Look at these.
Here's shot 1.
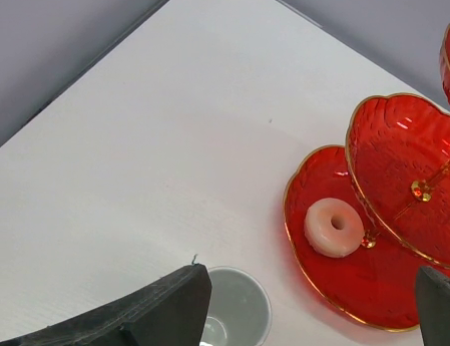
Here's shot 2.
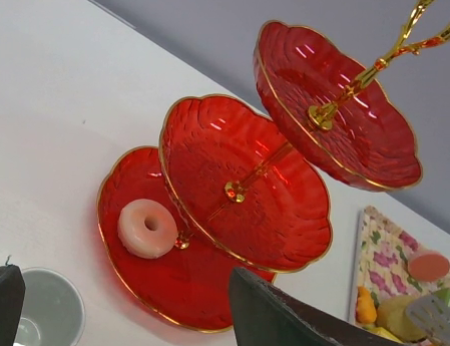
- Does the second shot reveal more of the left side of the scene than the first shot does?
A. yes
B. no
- B. no
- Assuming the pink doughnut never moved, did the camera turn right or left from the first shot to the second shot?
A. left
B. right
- B. right
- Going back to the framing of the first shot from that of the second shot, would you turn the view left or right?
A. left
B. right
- A. left
